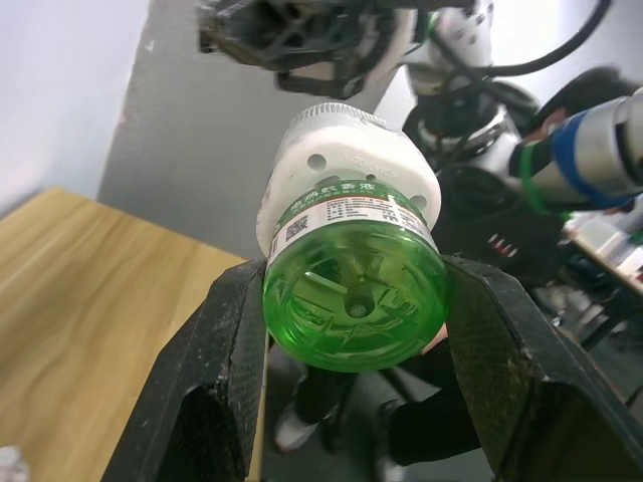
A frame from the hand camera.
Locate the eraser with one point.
not in this picture
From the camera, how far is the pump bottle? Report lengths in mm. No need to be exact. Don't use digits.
no pump bottle in view
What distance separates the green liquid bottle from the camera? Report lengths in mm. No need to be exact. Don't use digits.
eighty-nine millimetres
